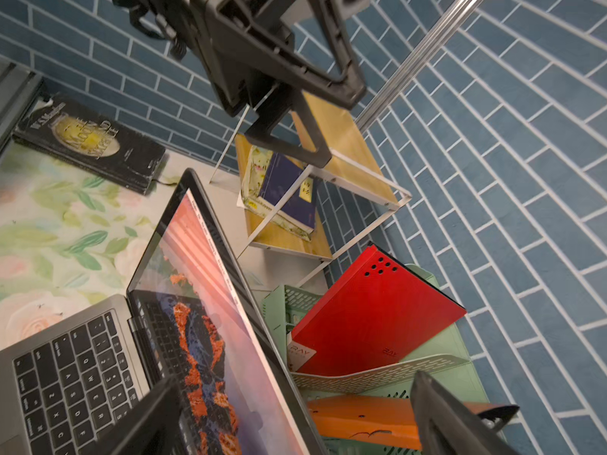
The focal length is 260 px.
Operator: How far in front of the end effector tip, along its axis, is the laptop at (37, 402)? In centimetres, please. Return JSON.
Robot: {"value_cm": 10.6}
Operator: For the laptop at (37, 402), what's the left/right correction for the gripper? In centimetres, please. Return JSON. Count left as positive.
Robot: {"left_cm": 26.9}
